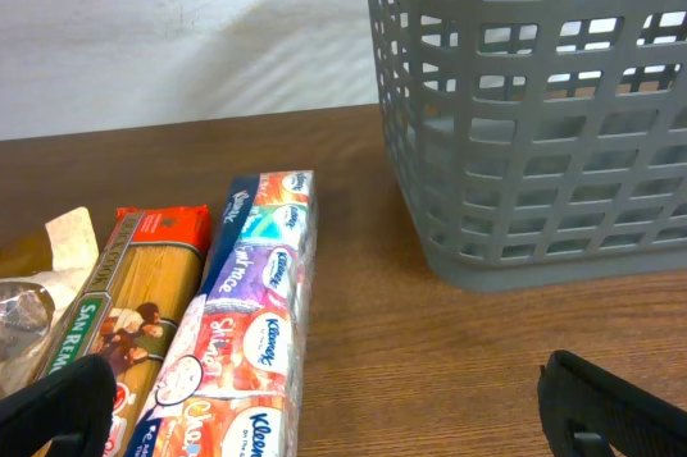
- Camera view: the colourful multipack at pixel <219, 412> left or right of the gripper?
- Confirmed: left.
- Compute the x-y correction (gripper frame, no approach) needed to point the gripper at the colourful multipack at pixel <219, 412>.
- The gripper should go 5.5 cm to the left and 8.8 cm down.
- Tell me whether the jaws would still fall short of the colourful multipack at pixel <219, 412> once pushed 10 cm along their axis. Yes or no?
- no
